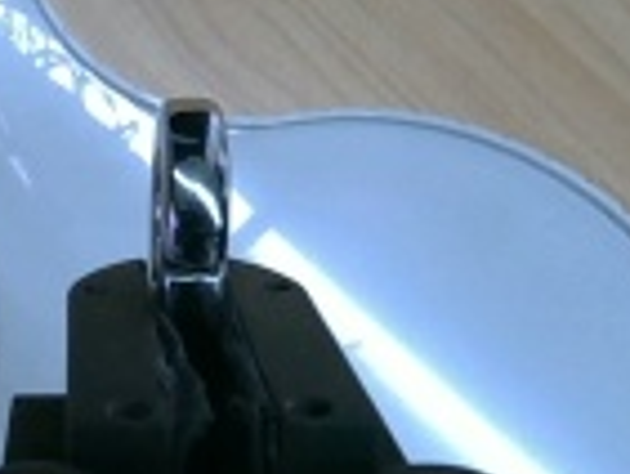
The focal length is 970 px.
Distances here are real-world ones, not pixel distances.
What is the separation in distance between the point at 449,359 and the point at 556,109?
0.217ft

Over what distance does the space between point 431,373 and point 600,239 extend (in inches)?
1.83

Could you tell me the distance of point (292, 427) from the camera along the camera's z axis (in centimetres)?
7.7

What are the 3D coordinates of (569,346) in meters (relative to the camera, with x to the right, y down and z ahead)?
(0.052, 0.024, 0.222)

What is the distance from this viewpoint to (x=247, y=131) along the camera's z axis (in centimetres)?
21.6

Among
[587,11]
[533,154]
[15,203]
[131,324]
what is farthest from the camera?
[587,11]

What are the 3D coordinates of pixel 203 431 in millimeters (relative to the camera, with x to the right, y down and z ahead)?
(-10, 18, 89)

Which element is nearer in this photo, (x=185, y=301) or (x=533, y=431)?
(x=185, y=301)

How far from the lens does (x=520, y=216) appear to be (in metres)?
0.224

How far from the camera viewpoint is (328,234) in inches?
8.52

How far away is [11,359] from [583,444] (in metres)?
0.122

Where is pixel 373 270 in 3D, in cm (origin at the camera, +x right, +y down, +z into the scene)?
(1.1, 0.7, 21.7)

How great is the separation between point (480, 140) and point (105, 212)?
0.271 feet

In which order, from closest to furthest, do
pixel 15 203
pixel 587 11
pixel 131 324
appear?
pixel 131 324 < pixel 15 203 < pixel 587 11

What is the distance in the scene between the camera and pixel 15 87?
20.7 cm

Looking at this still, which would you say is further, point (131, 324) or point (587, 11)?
point (587, 11)

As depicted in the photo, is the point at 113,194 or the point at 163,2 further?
the point at 163,2

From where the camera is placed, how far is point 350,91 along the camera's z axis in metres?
0.234

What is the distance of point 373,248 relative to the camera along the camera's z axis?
21.8 cm

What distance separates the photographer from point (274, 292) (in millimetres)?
104

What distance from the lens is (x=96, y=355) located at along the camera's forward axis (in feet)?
0.284

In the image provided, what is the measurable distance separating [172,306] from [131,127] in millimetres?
120

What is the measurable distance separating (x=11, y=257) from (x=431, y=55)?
108mm
